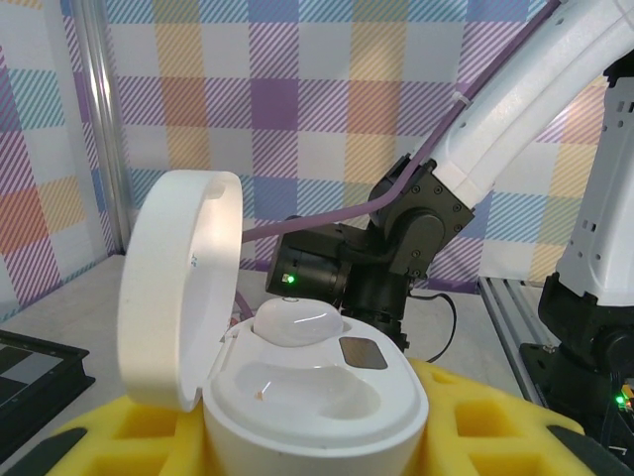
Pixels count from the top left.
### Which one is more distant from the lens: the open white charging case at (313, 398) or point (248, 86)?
I'd go with point (248, 86).

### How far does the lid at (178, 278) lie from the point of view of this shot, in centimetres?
5.1 centimetres from the camera.

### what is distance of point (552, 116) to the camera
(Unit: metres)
Approximately 0.289 metres.

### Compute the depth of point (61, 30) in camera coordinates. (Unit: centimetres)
Approximately 65.9 centimetres.

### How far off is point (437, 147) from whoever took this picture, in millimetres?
Depth: 299 millimetres.

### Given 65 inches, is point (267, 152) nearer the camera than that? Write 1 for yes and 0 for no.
1

